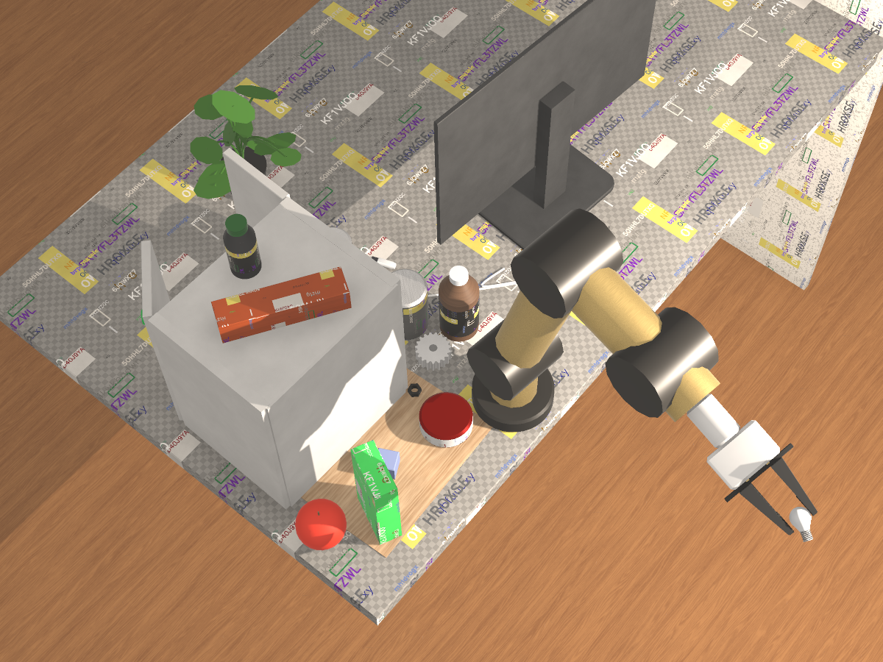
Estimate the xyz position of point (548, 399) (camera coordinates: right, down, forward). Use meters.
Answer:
(0.169, 0.109, 2.344)

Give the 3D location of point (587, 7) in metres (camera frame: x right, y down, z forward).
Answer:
(0.223, -0.493, 2.265)

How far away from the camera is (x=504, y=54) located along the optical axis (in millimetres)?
2759

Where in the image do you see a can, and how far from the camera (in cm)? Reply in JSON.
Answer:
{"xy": [446, 419], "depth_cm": 232.9}

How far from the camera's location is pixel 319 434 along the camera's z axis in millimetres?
2214

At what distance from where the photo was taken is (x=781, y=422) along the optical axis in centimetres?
331.6

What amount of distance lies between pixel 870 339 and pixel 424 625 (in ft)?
4.040

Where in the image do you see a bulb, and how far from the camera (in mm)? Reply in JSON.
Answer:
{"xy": [801, 521], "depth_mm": 1888}

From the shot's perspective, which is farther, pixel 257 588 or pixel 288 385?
pixel 257 588

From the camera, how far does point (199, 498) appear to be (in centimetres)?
324.1

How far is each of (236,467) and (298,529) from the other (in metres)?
0.173

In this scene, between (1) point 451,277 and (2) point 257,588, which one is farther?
(2) point 257,588

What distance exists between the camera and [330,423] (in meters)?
2.223

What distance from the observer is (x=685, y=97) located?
270.1cm

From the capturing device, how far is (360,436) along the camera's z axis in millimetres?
2350

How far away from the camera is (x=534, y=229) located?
2.544 meters

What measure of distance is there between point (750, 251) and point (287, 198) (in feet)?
5.390

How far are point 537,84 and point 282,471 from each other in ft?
2.339

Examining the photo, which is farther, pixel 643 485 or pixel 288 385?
pixel 643 485
